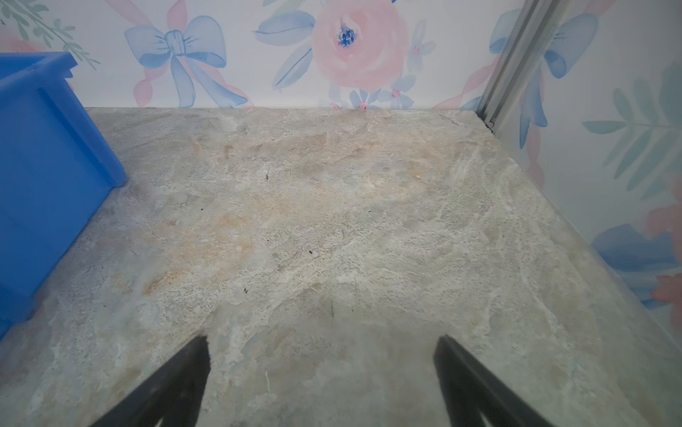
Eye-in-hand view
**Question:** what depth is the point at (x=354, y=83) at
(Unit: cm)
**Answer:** about 39.3 cm

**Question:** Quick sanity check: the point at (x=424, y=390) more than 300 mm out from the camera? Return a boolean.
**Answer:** false

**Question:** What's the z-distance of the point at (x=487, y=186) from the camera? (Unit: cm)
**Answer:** about 27.2 cm

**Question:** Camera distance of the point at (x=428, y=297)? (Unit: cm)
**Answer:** about 18.8 cm

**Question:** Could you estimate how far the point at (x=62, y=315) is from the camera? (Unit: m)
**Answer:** about 0.176 m

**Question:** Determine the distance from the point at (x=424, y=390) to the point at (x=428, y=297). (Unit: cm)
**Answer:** about 5.9 cm

